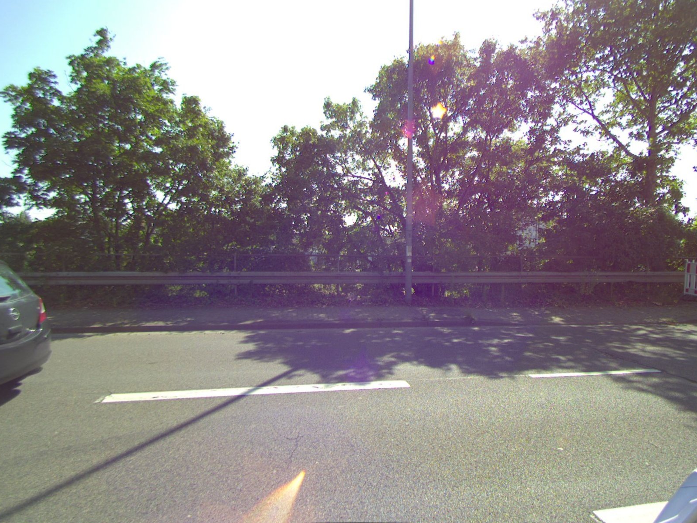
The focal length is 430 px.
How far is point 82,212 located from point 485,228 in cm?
1239

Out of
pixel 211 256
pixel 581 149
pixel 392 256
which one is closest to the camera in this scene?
pixel 211 256

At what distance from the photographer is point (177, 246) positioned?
11.1 meters

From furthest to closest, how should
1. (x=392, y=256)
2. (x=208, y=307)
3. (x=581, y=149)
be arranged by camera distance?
1. (x=581, y=149)
2. (x=392, y=256)
3. (x=208, y=307)

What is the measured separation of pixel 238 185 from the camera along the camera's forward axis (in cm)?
1203

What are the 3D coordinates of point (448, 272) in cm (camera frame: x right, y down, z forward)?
(279, 30, 1188)

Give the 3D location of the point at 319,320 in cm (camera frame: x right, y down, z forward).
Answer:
(-59, 117, 897)

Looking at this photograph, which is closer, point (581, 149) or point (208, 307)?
point (208, 307)

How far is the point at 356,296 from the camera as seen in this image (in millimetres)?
11639

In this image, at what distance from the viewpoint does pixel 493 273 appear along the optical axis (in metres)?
12.1

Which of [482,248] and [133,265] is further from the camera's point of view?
[482,248]

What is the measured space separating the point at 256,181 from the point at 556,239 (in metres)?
8.67

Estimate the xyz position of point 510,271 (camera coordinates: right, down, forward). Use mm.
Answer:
(4567, 279, 12057)

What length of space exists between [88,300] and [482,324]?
918 centimetres

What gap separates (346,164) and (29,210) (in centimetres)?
832

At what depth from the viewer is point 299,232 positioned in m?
12.1

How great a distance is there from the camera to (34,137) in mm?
10834

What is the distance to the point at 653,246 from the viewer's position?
1242 centimetres

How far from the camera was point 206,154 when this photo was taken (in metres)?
11.1

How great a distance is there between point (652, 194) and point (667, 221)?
1.28m

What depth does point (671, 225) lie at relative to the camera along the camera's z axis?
42.2 feet

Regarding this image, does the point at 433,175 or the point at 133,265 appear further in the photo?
the point at 433,175

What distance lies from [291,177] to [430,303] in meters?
5.13
